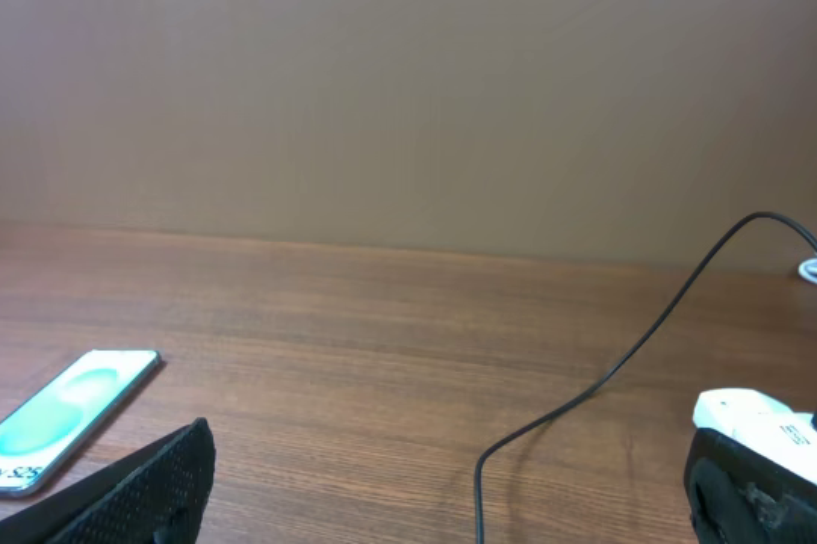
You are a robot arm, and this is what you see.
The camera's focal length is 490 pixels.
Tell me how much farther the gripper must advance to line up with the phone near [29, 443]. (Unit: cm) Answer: Approx. 17.5 cm.
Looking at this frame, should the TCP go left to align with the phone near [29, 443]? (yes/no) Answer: Yes.
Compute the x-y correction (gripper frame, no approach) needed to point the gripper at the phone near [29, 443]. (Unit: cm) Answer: Left 28.5 cm, then down 17.1 cm.
